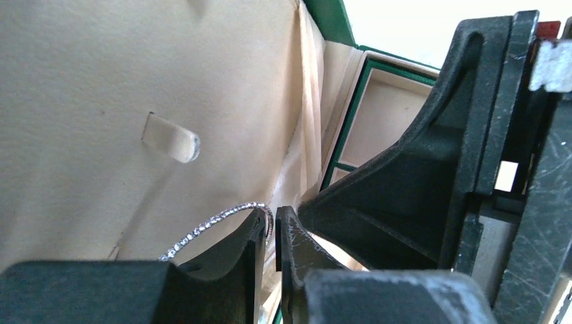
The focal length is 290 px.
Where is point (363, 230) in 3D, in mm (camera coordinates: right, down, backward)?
(33, 30, -131)

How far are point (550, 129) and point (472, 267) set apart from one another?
0.04 m

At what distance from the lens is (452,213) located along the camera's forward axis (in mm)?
92

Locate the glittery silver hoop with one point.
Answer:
[208,225]

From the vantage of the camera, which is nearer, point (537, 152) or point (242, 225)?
point (537, 152)

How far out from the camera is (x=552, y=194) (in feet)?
0.22

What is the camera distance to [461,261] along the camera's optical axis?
0.09 meters

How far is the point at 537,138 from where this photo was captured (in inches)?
2.81

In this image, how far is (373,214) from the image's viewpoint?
4.91 inches

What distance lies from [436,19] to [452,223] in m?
0.20

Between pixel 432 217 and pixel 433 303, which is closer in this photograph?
pixel 433 303

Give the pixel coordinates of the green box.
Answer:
[332,20]

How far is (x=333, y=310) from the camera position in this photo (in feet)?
0.10

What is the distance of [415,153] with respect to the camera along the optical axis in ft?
0.34

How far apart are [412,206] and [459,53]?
0.06 metres

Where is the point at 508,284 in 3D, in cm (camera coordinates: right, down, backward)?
(5.9, 3.2, -7.8)

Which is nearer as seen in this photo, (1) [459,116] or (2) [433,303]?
(2) [433,303]

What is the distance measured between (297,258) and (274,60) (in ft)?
0.33

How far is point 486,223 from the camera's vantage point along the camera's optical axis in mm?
82
